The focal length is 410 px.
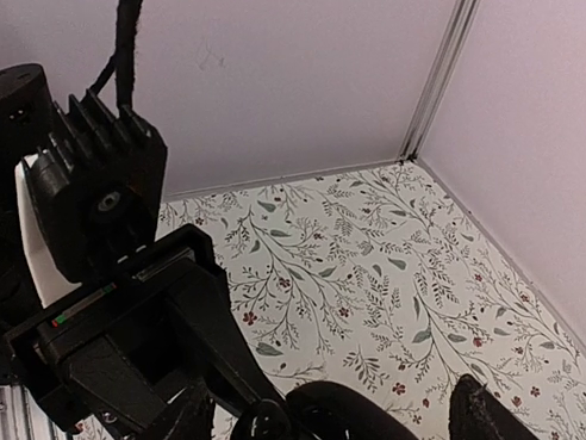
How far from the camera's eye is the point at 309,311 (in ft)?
1.728

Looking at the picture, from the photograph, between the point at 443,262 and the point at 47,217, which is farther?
the point at 443,262

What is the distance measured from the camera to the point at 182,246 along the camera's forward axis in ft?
0.565

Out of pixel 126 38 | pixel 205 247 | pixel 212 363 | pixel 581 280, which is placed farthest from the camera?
pixel 581 280

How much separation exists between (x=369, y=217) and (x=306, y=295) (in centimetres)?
20.1

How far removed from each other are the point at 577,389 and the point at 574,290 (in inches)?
6.56

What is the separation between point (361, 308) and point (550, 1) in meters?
0.559

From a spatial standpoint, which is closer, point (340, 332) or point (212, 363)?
point (212, 363)

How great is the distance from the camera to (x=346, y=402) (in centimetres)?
10.9

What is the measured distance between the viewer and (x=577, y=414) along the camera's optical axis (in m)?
0.442

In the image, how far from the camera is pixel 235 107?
0.629 meters

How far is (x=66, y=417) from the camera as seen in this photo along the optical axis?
5.50 inches

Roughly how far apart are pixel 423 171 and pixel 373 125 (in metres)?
0.141

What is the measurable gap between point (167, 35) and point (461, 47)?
53.1cm

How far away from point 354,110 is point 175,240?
2.045 ft

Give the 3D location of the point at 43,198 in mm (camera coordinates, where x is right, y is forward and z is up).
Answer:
(-57, 81, 4)

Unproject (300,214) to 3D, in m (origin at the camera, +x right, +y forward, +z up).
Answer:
(0.013, 0.655, 0.010)

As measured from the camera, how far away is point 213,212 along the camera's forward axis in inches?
24.54

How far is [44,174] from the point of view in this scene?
8.0cm

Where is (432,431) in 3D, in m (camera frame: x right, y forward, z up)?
(0.162, 0.424, -0.257)

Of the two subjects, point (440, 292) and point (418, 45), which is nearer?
point (440, 292)

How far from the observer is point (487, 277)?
0.617 meters

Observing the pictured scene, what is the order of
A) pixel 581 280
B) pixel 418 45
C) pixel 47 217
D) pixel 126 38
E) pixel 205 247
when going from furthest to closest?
1. pixel 418 45
2. pixel 581 280
3. pixel 205 247
4. pixel 126 38
5. pixel 47 217
